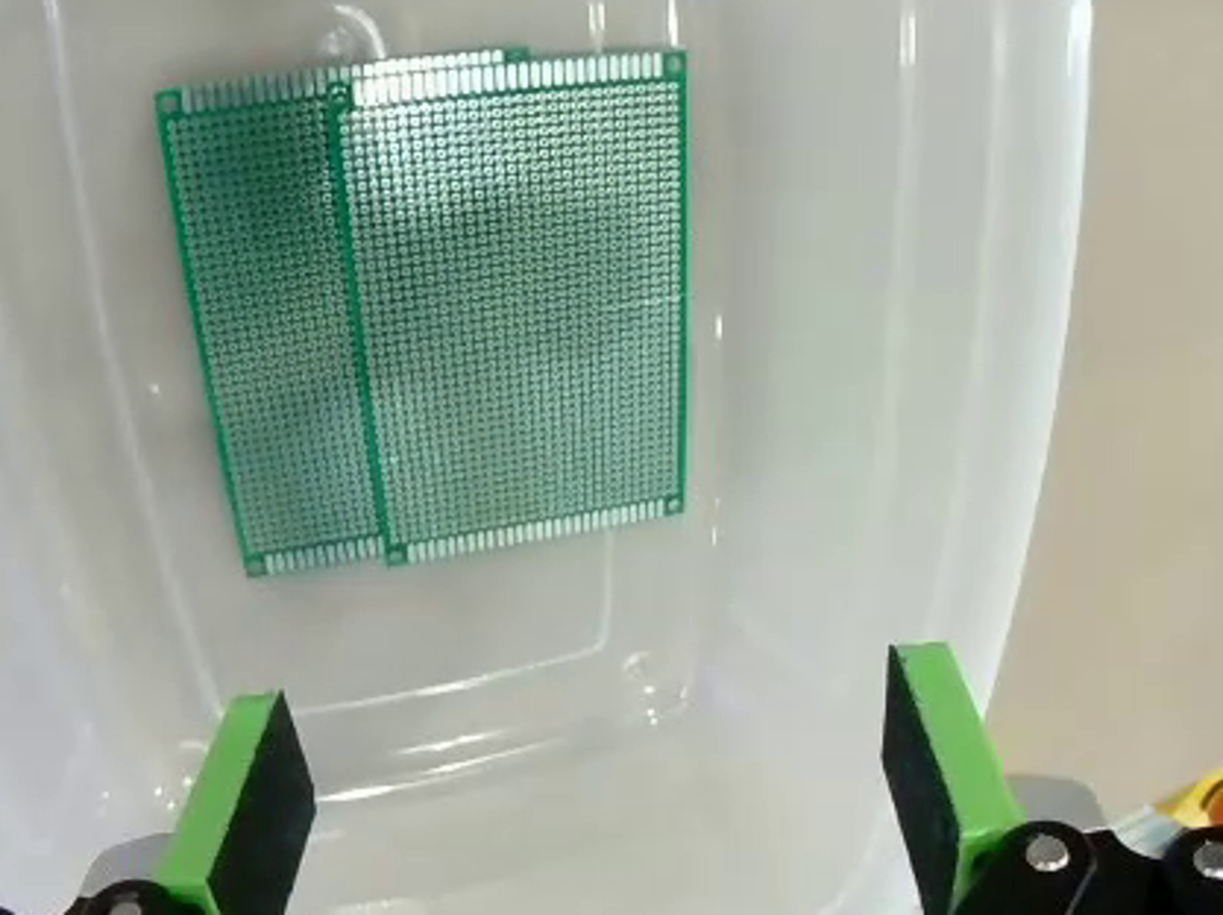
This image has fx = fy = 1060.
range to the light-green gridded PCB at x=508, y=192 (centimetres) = 24
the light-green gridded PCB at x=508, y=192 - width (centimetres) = 8
